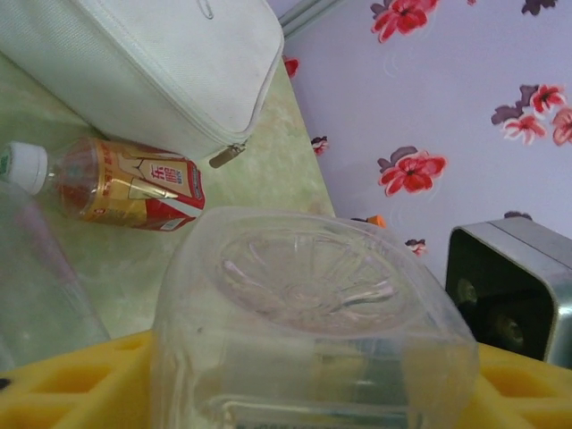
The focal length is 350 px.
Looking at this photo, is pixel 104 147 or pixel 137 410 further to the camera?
pixel 104 147

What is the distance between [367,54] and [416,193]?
0.269 meters

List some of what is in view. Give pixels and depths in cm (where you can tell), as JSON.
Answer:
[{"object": "clear bottle", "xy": [313, 304]}, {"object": "red-labelled bottle", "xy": [125, 183], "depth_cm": 23.8}, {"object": "white case", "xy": [152, 63], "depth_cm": 24.7}]

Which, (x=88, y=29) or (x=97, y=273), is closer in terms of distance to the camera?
(x=88, y=29)

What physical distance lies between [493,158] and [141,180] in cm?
53.5

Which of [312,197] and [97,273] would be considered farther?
[312,197]

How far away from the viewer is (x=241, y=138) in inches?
12.10

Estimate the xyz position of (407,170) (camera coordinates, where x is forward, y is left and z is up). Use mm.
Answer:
(625, -216, 78)

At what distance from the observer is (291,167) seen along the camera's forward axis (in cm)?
55.5

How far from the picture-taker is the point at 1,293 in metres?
0.169

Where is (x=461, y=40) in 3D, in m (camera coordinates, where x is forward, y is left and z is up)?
(0.561, -0.283, 0.280)

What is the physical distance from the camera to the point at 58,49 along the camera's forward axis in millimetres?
245

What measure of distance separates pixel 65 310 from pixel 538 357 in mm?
208

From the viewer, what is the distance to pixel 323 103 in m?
0.696

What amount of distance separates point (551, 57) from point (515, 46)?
5.2 centimetres

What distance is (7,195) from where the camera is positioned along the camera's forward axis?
18.2 centimetres

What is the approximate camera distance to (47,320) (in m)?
0.179

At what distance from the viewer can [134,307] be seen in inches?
10.85
